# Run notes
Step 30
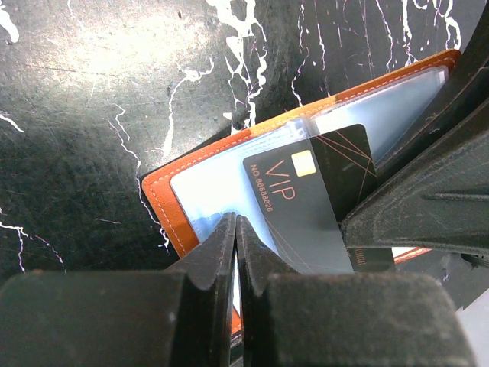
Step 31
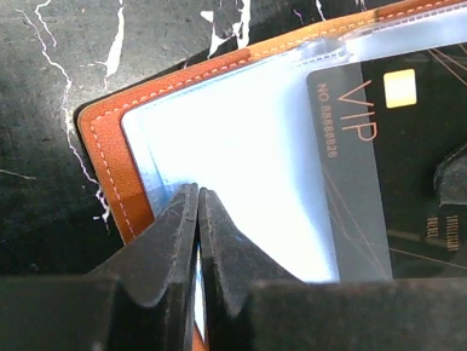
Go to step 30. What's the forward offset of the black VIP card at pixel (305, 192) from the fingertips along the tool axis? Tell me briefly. Roughly 0.5 centimetres ahead of the tips.
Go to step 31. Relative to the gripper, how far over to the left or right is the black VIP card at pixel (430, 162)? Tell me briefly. Something like 7.2 centimetres right.
